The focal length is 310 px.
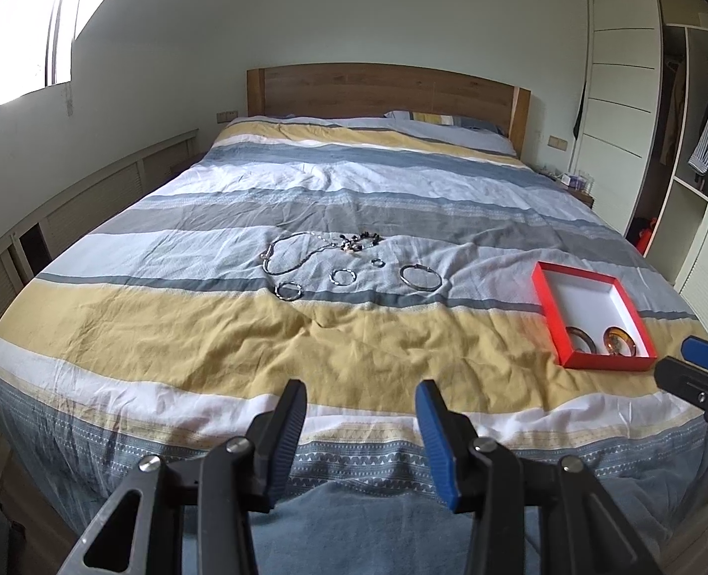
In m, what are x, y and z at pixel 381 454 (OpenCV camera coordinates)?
(0.022, 0.139, 0.229)

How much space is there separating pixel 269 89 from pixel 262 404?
6.668ft

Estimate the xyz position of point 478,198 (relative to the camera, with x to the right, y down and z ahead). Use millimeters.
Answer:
(361, -266, 819)

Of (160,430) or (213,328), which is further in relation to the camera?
(213,328)

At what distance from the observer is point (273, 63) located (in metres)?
1.560

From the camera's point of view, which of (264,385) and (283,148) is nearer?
(264,385)

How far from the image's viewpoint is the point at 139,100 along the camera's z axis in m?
1.168

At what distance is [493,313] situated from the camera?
1.351 feet

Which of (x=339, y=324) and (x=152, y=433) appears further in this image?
(x=339, y=324)

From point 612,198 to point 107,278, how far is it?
2317 mm

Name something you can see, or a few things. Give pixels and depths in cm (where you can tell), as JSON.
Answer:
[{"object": "wooden headboard", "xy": [386, 91], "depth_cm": 163.0}, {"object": "large silver bangle", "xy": [420, 276]}, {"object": "wardrobe", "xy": [690, 121]}, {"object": "chain necklace", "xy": [286, 256]}, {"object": "red box", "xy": [547, 290], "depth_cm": 41.7}, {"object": "striped duvet", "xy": [366, 191], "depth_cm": 80.7}]

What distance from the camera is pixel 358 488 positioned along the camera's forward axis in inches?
8.06

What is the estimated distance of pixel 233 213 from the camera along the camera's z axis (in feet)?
2.157

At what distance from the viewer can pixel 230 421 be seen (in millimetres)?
263

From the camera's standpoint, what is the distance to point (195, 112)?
1760 mm

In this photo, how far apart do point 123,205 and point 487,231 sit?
1.712 m

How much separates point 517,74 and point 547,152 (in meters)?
0.625

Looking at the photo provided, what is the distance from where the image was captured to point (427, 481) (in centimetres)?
21.5
